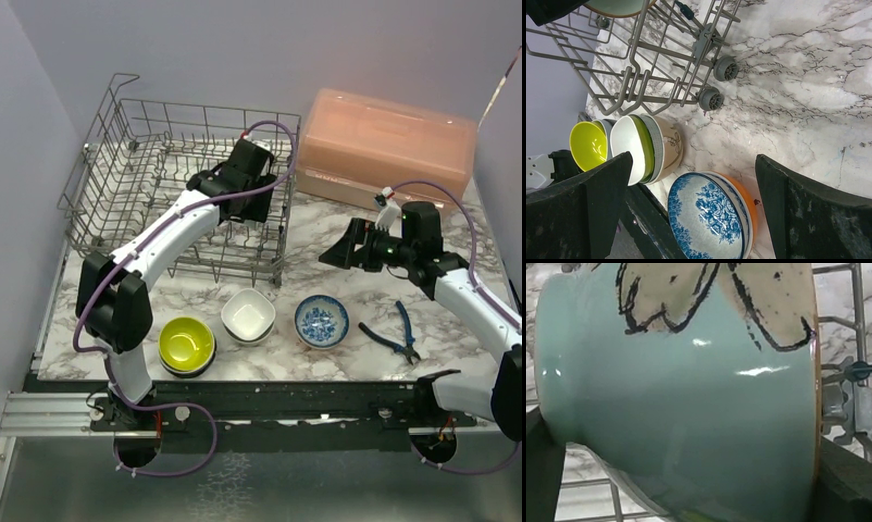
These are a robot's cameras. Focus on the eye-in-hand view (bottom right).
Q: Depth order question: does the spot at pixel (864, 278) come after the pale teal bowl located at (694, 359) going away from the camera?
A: yep
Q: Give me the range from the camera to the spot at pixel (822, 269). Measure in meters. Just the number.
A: 0.293
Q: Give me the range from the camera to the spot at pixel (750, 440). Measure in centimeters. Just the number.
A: 9.0
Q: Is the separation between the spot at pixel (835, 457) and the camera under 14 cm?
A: yep
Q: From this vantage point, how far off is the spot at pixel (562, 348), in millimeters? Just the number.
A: 104
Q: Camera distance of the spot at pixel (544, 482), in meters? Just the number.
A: 0.121
